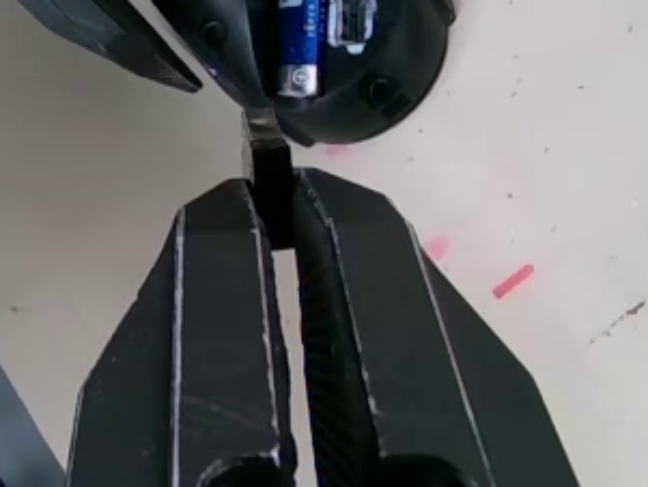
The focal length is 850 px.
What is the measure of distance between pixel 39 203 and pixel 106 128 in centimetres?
3.1

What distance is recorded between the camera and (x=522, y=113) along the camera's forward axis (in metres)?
0.206

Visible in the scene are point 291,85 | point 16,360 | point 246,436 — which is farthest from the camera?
point 16,360

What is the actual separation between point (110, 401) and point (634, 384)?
165 millimetres

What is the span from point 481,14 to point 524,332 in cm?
7.7

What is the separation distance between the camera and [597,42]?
0.200 meters

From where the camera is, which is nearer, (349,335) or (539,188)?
(349,335)

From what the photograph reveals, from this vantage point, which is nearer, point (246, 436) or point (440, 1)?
point (246, 436)

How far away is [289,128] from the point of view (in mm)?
207

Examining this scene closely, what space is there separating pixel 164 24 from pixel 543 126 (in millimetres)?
102

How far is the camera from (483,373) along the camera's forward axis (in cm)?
7.0

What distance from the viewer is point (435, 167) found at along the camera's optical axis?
8.34 inches

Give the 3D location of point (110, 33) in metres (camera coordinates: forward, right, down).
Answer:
(0.192, -0.051, -0.050)

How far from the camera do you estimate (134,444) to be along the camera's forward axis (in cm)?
6.1

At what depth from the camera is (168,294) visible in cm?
7.2

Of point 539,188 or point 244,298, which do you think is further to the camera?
point 539,188

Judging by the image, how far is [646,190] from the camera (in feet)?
0.657

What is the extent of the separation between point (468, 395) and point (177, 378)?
2.2 cm

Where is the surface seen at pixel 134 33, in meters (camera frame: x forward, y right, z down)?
(0.194, -0.046, -0.050)

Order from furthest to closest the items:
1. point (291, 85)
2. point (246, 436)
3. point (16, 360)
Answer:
point (16, 360), point (291, 85), point (246, 436)

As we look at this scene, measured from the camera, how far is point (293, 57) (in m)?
0.193

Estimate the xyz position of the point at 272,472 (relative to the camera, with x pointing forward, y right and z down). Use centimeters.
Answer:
(6.1, -0.4, 1.6)

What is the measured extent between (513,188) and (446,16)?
0.044 metres
